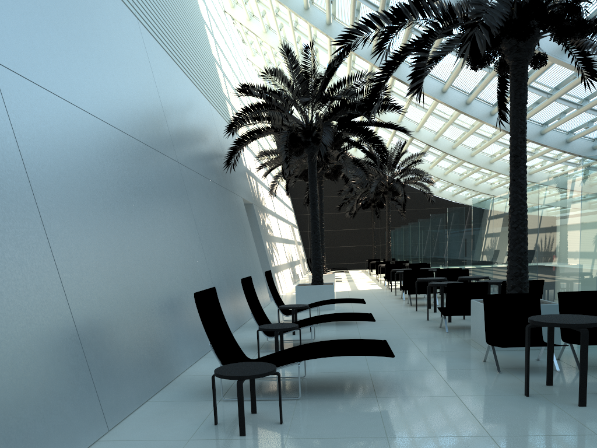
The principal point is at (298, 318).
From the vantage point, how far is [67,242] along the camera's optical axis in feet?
15.3

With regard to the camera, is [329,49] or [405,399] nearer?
[405,399]

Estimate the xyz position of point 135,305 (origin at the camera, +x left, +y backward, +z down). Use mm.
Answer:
(1855, -5786, -144)

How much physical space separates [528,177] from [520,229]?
19.1 meters

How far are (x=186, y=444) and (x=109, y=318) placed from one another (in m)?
1.69

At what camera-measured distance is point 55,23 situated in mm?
5587

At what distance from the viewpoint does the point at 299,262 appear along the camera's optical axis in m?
30.9

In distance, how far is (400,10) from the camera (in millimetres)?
7287

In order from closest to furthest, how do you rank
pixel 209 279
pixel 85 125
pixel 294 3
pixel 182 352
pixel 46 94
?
pixel 46 94
pixel 85 125
pixel 182 352
pixel 209 279
pixel 294 3

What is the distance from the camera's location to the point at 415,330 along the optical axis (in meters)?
9.37

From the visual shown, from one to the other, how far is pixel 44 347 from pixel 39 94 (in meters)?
2.57

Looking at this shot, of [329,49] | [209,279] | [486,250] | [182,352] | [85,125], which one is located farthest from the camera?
[329,49]

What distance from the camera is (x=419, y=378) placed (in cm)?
596

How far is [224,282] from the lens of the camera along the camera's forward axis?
33.8 ft

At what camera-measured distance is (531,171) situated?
23.8m

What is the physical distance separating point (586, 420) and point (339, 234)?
3406 cm

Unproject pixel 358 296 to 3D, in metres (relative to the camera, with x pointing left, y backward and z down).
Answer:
(-1.98, -16.69, -0.74)

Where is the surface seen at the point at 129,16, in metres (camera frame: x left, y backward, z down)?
(2.81, -8.42, -5.01)

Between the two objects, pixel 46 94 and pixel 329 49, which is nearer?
pixel 46 94

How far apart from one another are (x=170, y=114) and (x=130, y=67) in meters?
1.66

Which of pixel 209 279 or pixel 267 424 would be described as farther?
pixel 209 279

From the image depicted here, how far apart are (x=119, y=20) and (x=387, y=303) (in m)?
9.26

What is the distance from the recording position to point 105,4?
24.2 feet
